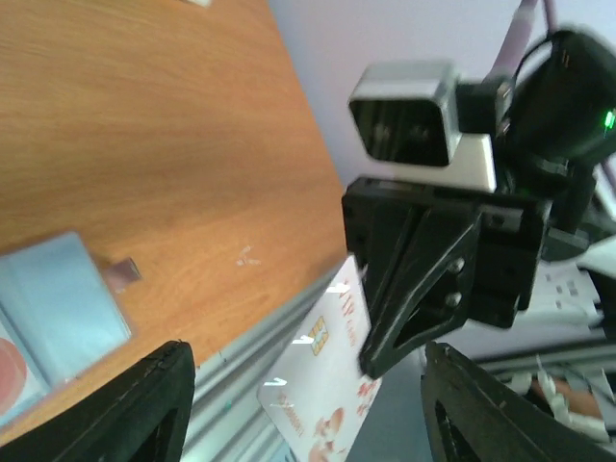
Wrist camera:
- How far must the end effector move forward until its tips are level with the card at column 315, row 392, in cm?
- The card at column 315, row 392: 1.5cm.
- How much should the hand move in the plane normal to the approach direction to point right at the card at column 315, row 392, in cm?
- It's 0.2cm to the right and 2.9cm down in the gripper's frame.
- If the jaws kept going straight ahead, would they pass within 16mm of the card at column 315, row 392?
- nope
